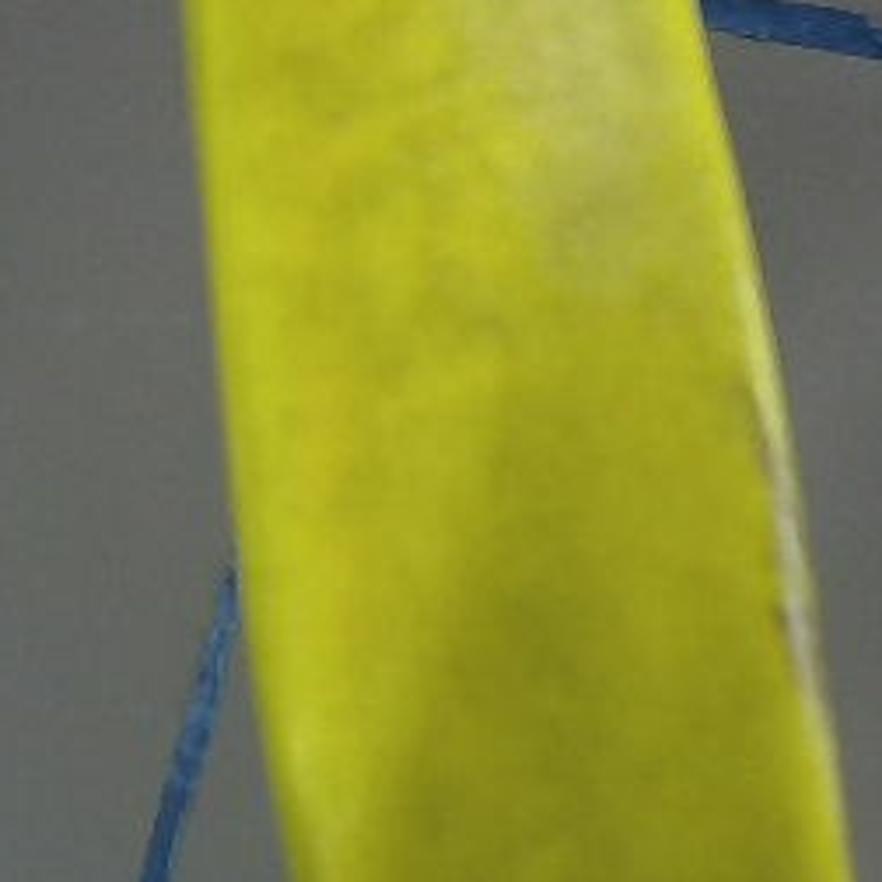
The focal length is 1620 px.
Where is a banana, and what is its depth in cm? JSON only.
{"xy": [523, 565], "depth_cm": 10.3}
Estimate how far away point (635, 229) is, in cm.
10.7
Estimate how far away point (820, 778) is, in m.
0.10
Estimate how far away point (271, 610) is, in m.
0.11
